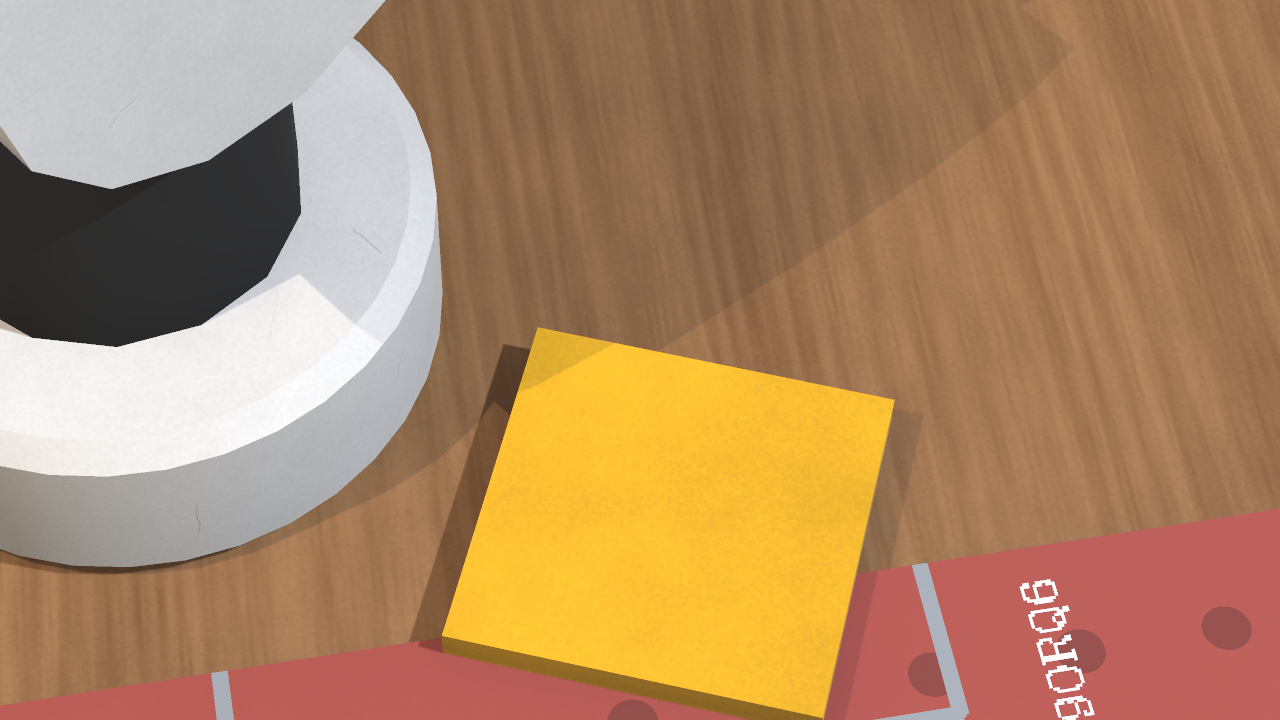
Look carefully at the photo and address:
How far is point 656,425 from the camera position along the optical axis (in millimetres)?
499

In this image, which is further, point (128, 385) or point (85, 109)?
point (128, 385)

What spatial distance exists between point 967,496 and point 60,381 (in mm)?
148

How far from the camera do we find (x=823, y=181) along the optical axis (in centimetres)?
53.9

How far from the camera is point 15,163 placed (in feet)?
1.436

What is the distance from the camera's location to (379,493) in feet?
1.643

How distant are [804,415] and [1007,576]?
0.139ft

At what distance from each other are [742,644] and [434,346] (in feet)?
0.252

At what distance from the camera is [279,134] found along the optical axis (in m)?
0.467

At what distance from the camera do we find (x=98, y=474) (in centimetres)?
46.5

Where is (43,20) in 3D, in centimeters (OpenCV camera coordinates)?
(-7.4, -4.2, 37.9)

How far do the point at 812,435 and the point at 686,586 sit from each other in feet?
0.116

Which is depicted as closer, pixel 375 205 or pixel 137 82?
pixel 137 82

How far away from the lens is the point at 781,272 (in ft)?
1.731

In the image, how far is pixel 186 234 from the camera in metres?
0.457

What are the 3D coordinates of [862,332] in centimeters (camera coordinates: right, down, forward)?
(3.8, -0.5, 52.1)

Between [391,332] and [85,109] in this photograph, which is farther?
[391,332]

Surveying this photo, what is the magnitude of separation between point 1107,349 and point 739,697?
9.7 cm

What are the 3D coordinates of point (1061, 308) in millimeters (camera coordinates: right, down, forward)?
(72, -9, 524)

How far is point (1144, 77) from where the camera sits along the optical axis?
554 mm

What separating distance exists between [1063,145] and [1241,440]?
6.7 centimetres
